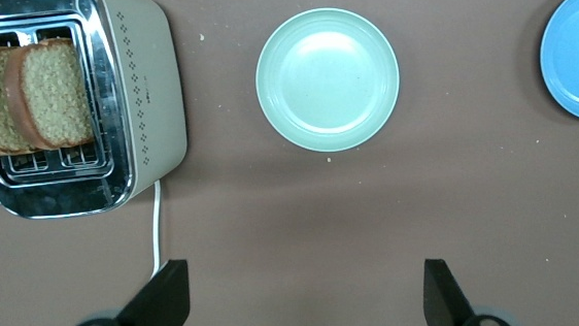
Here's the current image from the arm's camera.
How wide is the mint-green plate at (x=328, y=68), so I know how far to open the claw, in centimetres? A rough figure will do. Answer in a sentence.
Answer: For the mint-green plate at (x=328, y=68), the width is 20 cm.
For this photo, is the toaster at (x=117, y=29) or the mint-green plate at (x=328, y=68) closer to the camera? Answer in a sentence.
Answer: Of the toaster at (x=117, y=29) and the mint-green plate at (x=328, y=68), the shallower in depth is the toaster.
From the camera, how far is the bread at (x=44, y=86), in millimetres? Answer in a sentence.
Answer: Along the camera's viewing axis, the bread at (x=44, y=86) is 374 mm out.
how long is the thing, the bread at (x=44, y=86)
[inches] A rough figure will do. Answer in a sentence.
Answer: Lengthwise, the bread at (x=44, y=86) comes in at around 4 in.
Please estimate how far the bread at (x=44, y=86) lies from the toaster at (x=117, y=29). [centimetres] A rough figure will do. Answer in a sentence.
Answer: In the real scene, the bread at (x=44, y=86) and the toaster at (x=117, y=29) are separated by 9 cm, point to point.
